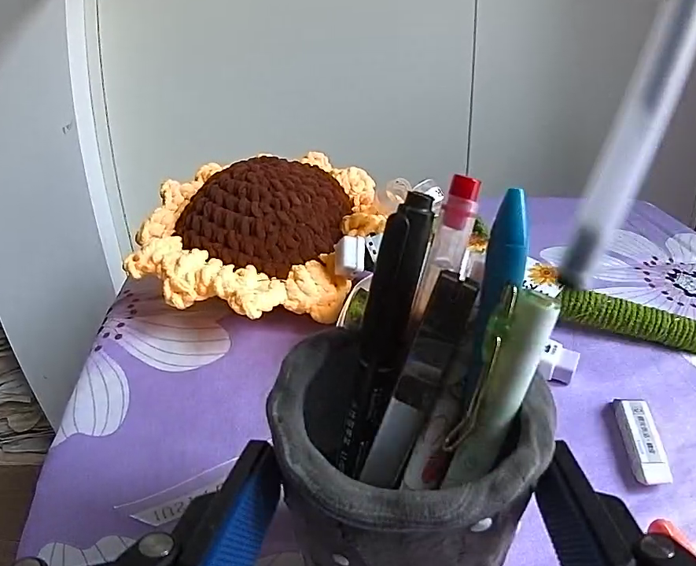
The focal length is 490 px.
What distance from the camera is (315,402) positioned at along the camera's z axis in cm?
12.4

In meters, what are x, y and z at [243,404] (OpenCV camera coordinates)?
(-0.058, 0.065, 0.255)

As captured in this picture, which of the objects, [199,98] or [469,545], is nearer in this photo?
[469,545]

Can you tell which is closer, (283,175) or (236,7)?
(283,175)

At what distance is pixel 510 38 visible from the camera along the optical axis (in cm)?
62.0

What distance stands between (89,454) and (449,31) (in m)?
0.652

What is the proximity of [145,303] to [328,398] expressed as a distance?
268 millimetres

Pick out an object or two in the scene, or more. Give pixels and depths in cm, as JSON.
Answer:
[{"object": "crocheted sunflower", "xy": [254, 234], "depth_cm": 31.0}, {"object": "white eraser", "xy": [641, 441], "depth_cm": 19.5}, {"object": "dark grey pen holder", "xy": [411, 522], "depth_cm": 8.5}]

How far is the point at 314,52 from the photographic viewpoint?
0.603 m

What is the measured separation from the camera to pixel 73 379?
2.326 ft

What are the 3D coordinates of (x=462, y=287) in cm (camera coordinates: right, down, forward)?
(2.7, 0.1, 11.2)

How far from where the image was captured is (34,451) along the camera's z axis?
2.752 feet

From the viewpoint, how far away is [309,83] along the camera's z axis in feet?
2.046

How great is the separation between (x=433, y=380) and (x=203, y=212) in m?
0.250

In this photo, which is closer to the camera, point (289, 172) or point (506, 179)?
point (289, 172)

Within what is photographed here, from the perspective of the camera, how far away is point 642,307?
10.88 inches

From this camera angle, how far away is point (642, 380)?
0.247m

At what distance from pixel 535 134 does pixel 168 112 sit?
1.809 feet
